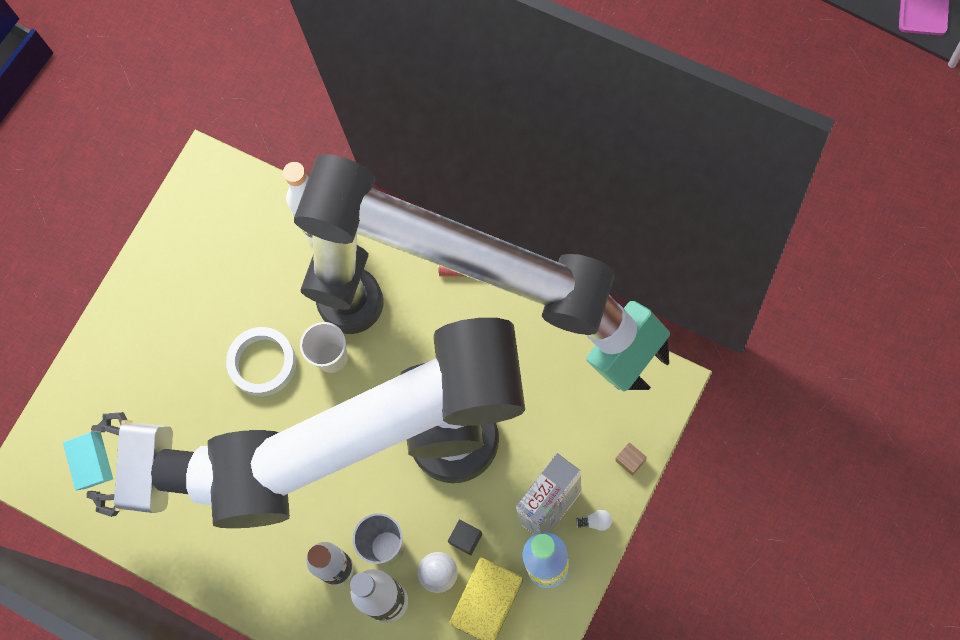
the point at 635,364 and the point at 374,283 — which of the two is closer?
the point at 635,364

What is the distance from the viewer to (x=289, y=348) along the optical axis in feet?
6.785

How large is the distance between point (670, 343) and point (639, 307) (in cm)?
108.5

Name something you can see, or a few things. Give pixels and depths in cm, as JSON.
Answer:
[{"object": "sponge", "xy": [486, 600], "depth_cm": 192.9}, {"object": "box", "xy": [550, 496], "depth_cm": 182.3}]

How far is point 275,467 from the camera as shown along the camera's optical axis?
1.746 metres

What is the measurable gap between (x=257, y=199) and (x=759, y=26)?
4.803 ft

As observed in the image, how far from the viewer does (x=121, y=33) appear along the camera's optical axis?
326.1 centimetres

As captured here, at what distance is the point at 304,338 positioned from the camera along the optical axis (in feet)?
6.625

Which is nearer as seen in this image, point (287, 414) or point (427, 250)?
point (427, 250)

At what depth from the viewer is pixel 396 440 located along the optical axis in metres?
1.713

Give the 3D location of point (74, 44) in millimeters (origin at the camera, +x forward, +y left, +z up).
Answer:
(3262, 961, 653)

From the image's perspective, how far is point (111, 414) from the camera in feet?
6.121

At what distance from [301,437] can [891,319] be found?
161.8 cm

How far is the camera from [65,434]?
208.2cm

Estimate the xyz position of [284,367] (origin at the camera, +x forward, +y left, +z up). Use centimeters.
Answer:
(206.0, 29.3, -7.1)

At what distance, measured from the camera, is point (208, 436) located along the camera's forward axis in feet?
6.769

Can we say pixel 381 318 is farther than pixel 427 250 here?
Yes

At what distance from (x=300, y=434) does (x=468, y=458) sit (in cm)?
32.9
